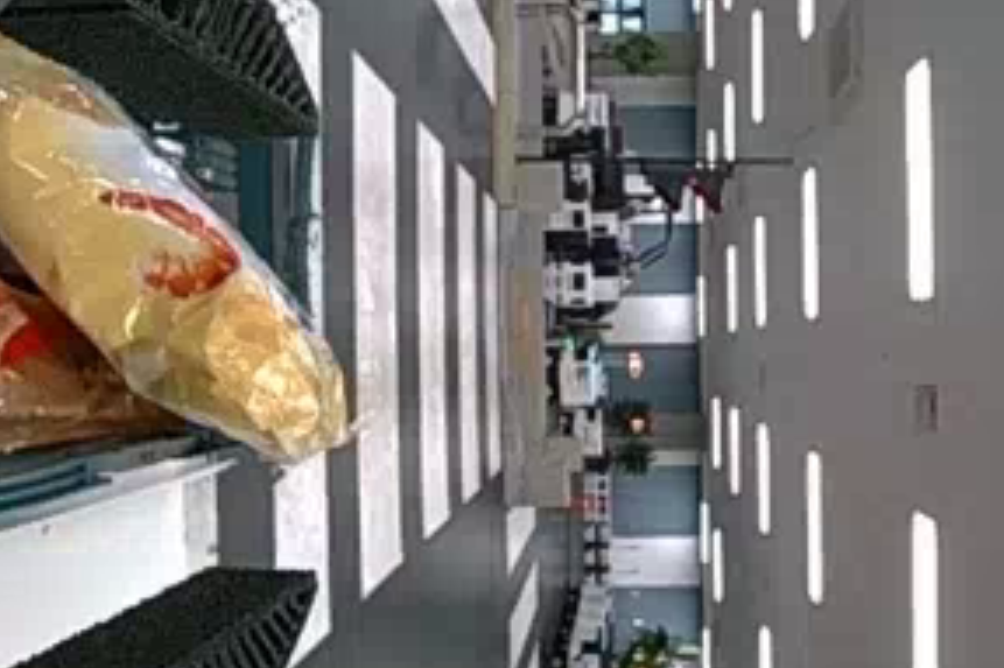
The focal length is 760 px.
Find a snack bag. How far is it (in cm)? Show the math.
Position in the image: (127, 250)
Edge pixels: (71, 321), (200, 203)
Size in pixels = √((200 − 71)² + (321 − 203)²) = 175 px
Physical size ≈ 6.4 cm
Depth = focal length × physical size ÷ size in pixels = 760 × 6.4 ÷ 175 = 27.8 cm
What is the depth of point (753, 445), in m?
9.261
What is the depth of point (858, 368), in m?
5.261
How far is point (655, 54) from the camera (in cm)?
1280.7
